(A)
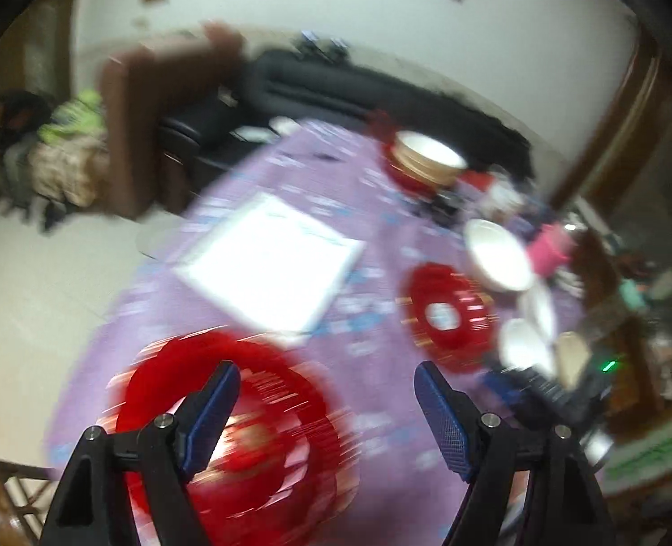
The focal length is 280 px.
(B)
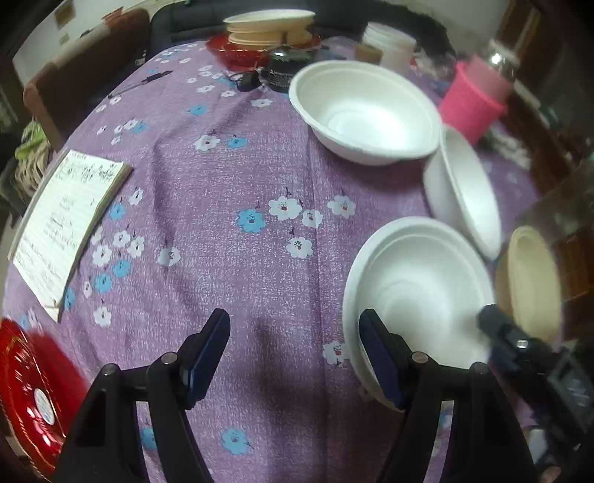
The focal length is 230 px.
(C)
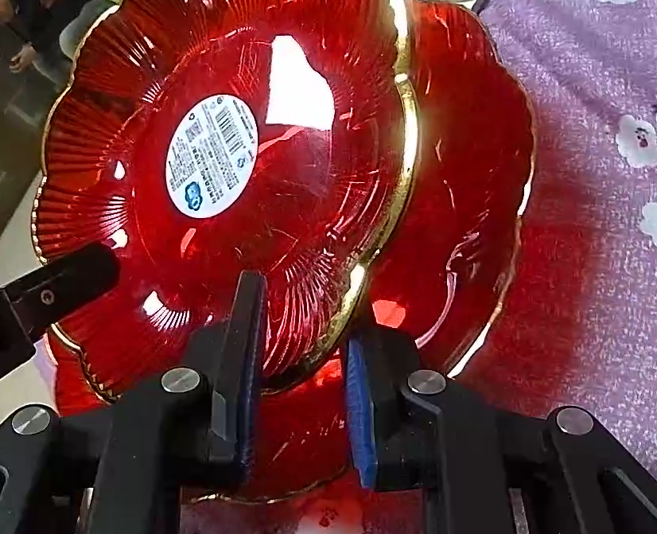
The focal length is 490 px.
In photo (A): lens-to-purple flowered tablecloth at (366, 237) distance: 41.9 cm.
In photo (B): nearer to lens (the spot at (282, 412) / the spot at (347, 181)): The spot at (282, 412).
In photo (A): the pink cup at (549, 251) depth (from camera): 44.4 cm.
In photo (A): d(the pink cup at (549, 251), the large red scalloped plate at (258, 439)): 59.7 cm.
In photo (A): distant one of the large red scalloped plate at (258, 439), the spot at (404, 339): The spot at (404, 339).
